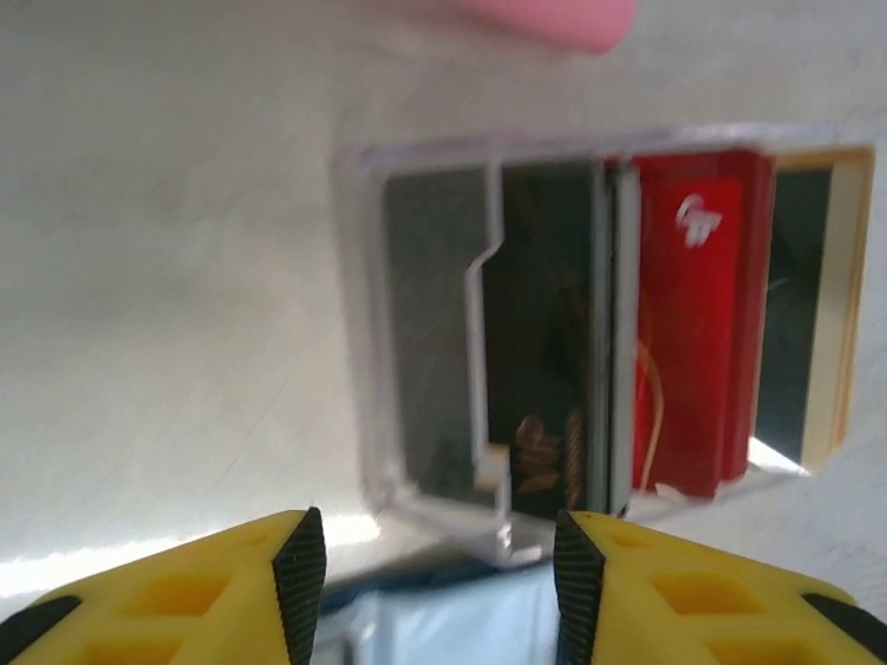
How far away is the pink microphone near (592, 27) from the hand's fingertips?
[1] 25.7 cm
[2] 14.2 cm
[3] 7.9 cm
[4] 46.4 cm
2
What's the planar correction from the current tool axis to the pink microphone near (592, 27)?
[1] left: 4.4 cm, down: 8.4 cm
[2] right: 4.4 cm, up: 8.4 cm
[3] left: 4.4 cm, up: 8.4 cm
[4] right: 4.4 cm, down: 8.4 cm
2
